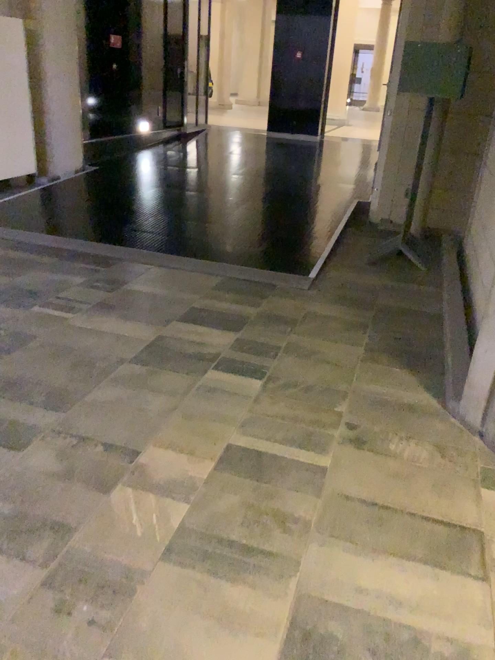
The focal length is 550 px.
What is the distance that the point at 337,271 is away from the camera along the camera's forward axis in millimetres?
4711

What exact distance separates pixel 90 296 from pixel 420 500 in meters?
2.64

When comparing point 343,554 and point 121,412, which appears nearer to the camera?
point 343,554

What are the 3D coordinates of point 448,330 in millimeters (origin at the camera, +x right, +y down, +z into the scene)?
(1303, 46, 3535)

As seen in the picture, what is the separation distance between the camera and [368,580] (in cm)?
179

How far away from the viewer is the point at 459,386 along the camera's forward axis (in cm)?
287

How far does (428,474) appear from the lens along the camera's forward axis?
90.0 inches

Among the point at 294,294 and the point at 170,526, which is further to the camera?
the point at 294,294

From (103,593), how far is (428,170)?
4201 millimetres

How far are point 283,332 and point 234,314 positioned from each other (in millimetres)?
404

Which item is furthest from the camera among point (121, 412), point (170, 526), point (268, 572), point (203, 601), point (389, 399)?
point (389, 399)

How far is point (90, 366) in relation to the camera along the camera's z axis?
297 cm

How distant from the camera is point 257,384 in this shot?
290 cm

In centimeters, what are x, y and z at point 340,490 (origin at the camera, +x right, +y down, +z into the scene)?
(37, 66, 218)

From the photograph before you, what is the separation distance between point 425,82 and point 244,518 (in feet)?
13.0

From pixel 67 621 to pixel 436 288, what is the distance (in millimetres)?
3600

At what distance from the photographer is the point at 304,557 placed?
1.86 meters

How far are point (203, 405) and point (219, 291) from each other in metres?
1.57

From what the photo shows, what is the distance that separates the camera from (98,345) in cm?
320

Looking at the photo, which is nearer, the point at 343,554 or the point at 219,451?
the point at 343,554

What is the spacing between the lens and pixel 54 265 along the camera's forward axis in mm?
4453

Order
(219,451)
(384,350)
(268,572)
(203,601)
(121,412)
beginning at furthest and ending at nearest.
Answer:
(384,350) > (121,412) > (219,451) > (268,572) > (203,601)

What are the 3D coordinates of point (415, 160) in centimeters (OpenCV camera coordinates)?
(146, -141, 476)
